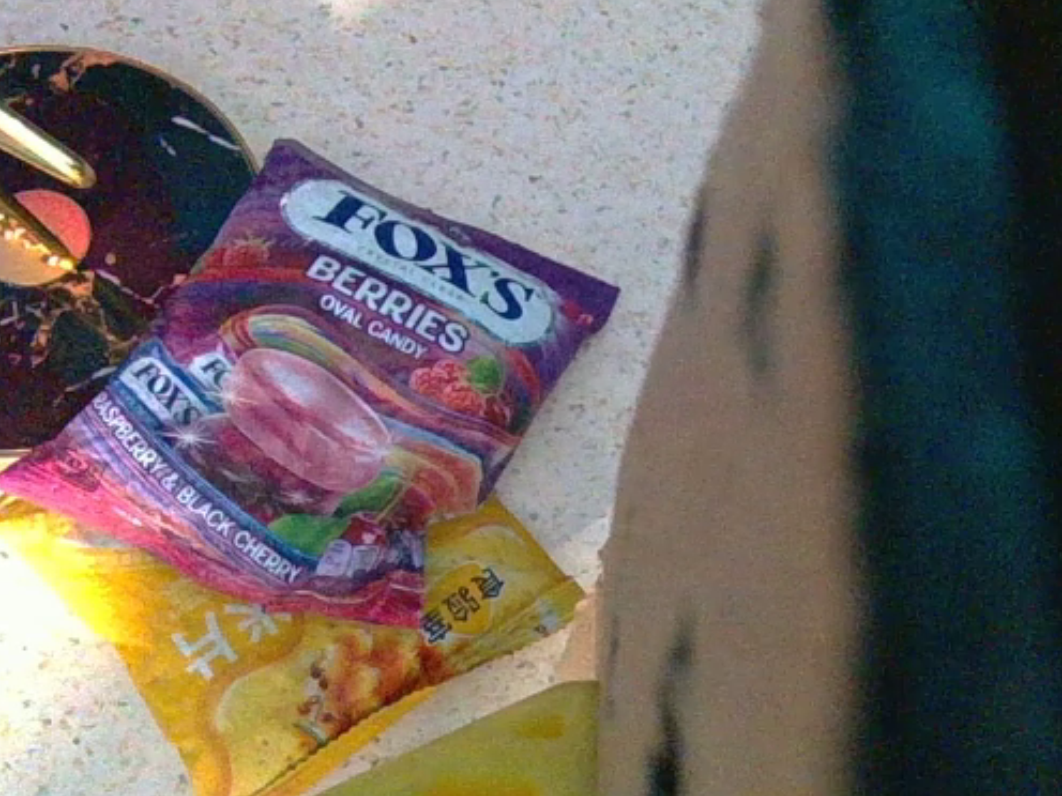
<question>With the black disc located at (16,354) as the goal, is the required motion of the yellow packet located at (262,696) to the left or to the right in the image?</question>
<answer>left</answer>
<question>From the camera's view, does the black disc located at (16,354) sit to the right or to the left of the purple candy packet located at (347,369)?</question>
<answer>left</answer>
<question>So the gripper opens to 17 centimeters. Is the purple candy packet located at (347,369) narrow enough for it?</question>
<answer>Yes</answer>
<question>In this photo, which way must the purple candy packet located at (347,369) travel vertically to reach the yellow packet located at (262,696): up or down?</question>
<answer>down</answer>
